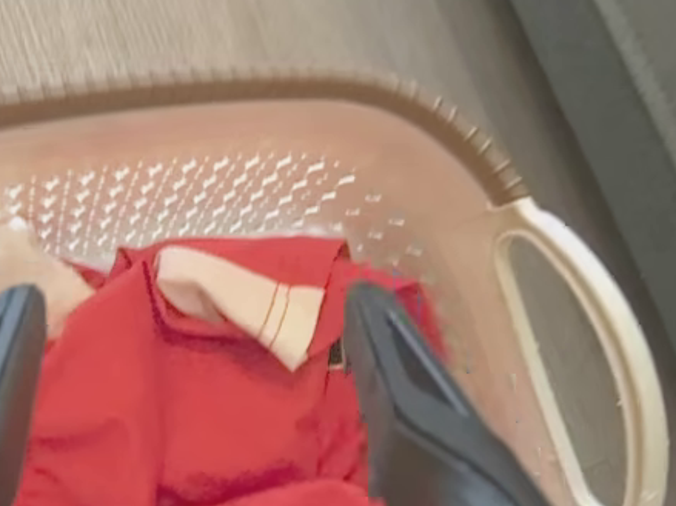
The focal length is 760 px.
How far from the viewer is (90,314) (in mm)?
242

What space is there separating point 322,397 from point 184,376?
0.05 m

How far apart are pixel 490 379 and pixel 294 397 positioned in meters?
0.07

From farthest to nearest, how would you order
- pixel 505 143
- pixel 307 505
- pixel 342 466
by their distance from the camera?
pixel 505 143, pixel 342 466, pixel 307 505

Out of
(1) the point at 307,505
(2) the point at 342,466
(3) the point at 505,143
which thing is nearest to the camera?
(1) the point at 307,505

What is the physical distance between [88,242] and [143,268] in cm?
2.6

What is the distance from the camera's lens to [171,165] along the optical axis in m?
0.26

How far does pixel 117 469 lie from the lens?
234 millimetres

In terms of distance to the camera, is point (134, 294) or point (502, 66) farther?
point (502, 66)

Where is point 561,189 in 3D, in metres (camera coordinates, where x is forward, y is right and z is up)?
(0.463, 0.127, 0.037)

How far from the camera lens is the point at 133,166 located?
248mm

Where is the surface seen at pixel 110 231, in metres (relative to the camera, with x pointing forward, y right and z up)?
(0.273, -0.085, 0.008)

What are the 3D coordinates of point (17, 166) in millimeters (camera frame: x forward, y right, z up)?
(222, -99, 27)

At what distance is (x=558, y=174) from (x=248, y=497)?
288mm

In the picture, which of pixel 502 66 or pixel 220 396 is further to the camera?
pixel 502 66

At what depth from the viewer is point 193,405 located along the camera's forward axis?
0.26 m

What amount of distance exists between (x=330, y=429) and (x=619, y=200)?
0.20 meters

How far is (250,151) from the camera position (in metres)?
0.26

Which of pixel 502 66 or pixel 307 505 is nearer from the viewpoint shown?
pixel 307 505

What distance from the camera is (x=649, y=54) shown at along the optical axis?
1.105 ft

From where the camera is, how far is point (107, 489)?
0.23m

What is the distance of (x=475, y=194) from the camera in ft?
0.86

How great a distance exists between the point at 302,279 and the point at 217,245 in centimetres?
3.3
